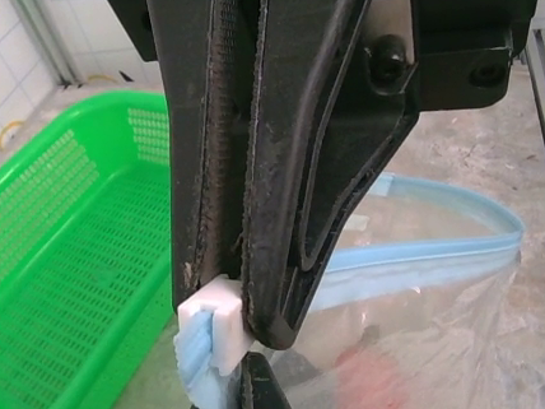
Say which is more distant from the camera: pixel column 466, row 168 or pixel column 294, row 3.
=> Pixel column 466, row 168, it's more distant.
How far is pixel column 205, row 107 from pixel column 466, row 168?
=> I'd say 500 millimetres.
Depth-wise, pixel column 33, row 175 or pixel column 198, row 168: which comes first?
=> That would be pixel column 198, row 168.
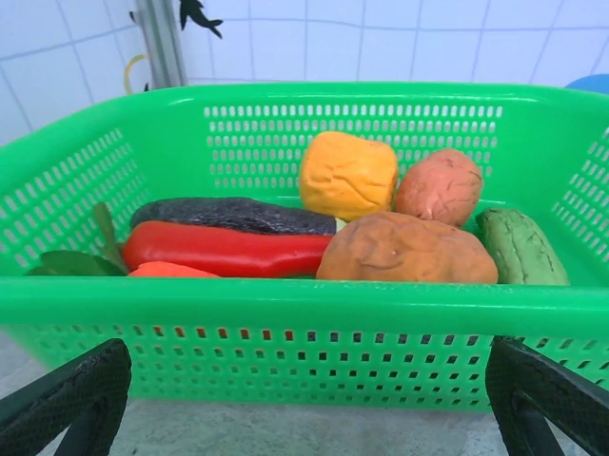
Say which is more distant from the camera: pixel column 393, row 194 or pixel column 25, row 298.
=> Pixel column 393, row 194, it's more distant.
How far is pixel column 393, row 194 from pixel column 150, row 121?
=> I'd say 195 millimetres.
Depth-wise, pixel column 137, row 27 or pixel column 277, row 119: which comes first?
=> That would be pixel column 277, row 119.
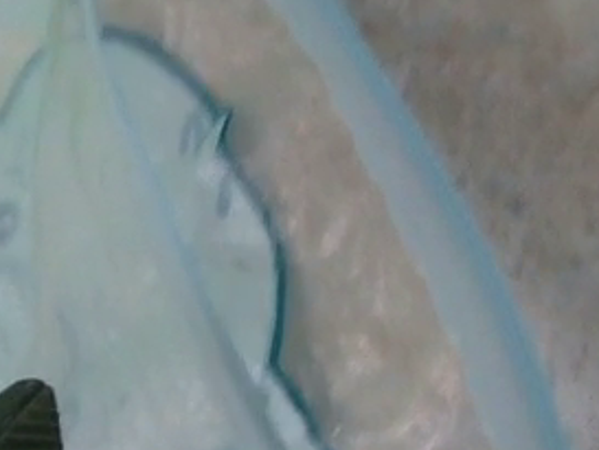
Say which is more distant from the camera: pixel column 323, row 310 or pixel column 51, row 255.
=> Pixel column 51, row 255, it's more distant.
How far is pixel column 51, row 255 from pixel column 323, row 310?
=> I'd say 72 millimetres.
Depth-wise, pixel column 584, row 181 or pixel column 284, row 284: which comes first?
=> That would be pixel column 584, row 181.
